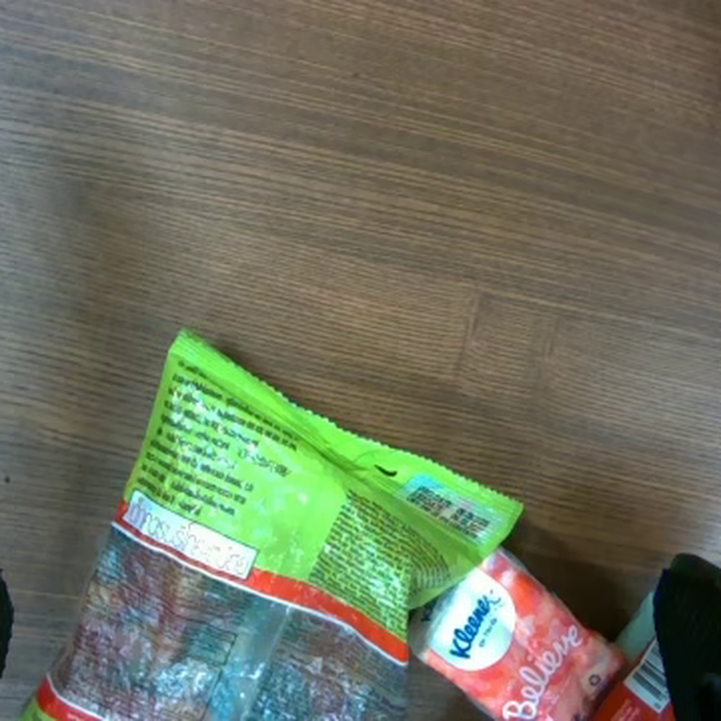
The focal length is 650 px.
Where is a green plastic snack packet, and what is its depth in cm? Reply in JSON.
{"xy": [297, 531], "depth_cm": 22.2}
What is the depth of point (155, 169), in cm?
25.7
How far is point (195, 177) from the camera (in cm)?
25.9
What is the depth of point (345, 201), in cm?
26.9
